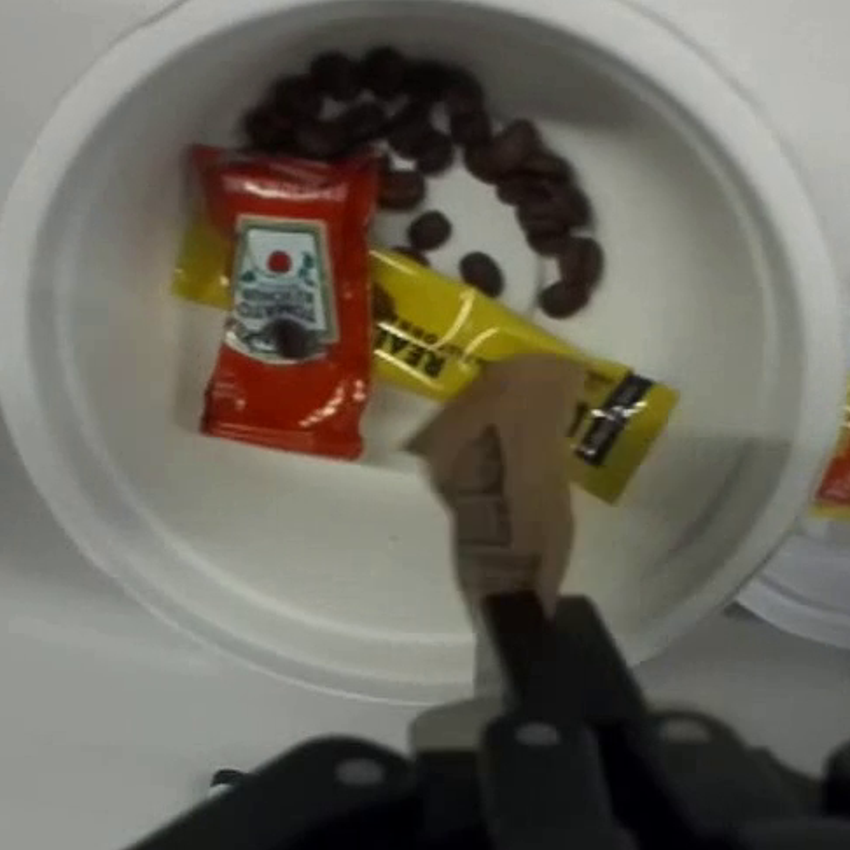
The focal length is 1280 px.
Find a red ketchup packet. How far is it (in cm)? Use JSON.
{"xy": [292, 207], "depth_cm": 23.9}
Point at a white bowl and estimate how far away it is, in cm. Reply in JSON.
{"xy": [277, 548], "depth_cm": 27.4}
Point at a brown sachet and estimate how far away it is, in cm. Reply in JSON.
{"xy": [518, 557], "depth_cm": 17.0}
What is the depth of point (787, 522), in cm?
22.6
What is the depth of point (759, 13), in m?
0.23
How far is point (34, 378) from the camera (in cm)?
22.7
